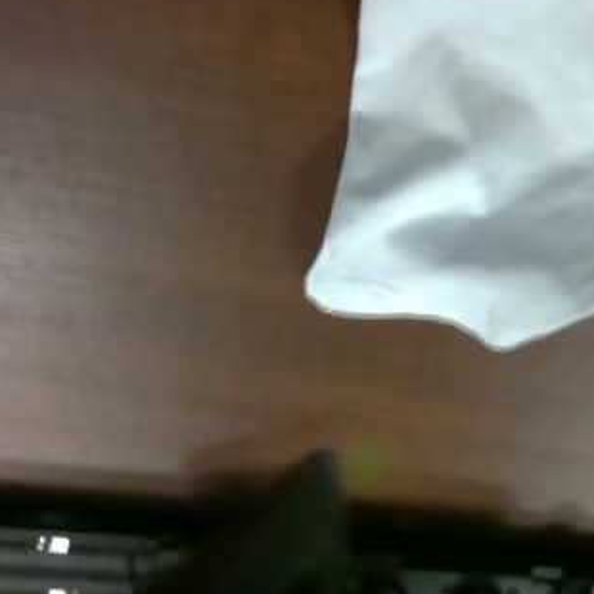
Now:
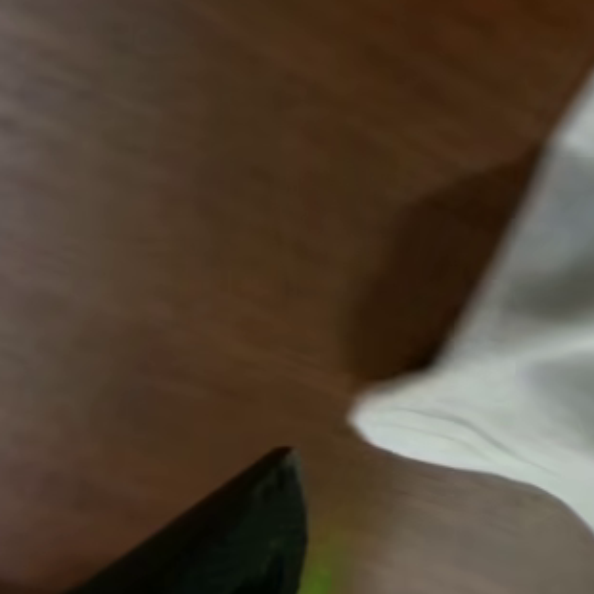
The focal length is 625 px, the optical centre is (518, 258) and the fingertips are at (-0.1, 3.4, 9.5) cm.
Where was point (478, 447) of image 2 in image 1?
[382, 293]
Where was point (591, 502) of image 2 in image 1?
[458, 311]
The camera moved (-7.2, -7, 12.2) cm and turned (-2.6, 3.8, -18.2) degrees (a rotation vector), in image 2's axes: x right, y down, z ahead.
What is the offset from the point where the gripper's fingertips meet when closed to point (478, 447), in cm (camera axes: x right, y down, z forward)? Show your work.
In image 1: (382, 293)
Lens distortion: small
With the camera's turn undone = (382, 293) rotated by (2.6, -3.8, 18.2) degrees = (339, 214)
Shift in y = 214 - 447 = -233 px
Pixels from centre = 214 - 258 = -44 px
Depth = (focal length * move down - pixels from centre * move ahead) / shift = (625 * (-7) - (-44) * 12.2) / (-233) = (-4375 - (-536.8)) / (-233) = -3838.2 / (-233) = 16.5 cm
Right of the camera = (x - centre x) * depth / focal length = (478 - 518) * 16.5 / 625 = -1.1 cm
Down from the camera = (y - centre y) * depth / focal length = (447 - 258) * 16.5 / 625 = 5.0 cm
Offset = (right, down, depth) - fingertips = (-1.1, 5.0, 16.5) - (-0.1, 3.4, 9.5) = (-1.0, 1.6, 7.0) cm
If I closed now, would that point be between the fingertips? no
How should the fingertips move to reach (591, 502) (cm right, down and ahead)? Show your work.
In image 1: (458, 311)
Lens distortion: small
With the camera's turn undone = (458, 311) rotated by (2.6, -3.8, 18.2) degrees = (407, 255)
Shift in y = 255 - 502 = -247 px
Pixels from centre = 255 - 258 = -3 px
Depth = (focal length * move down - pixels from centre * move ahead) / shift = (625 * (-7) - (-3) * 12.2) / (-247) = (-4375 - (-36.6)) / (-247) = -4338.4 / (-247) = 17.6 cm
Right of the camera = (x - centre x) * depth / focal length = (591 - 518) * 17.6 / 625 = 2.1 cm
Down from the camera = (y - centre y) * depth / focal length = (502 - 258) * 17.6 / 625 = 6.9 cm
Offset = (right, down, depth) - fingertips = (2.1, 6.9, 17.6) - (-0.1, 3.4, 9.5) = (2.2, 3.5, 8.1) cm
If I closed now, would that point be between the fingertips? no
